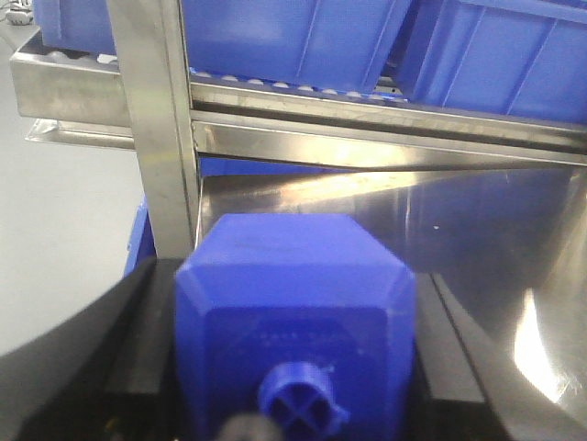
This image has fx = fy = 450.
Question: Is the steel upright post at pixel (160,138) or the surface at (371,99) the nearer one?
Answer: The steel upright post at pixel (160,138).

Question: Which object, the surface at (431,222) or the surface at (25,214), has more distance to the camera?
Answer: The surface at (25,214).

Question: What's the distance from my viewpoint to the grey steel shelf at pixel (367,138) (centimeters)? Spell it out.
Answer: Fifty-seven centimetres.

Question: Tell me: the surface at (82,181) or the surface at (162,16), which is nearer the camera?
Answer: The surface at (162,16).

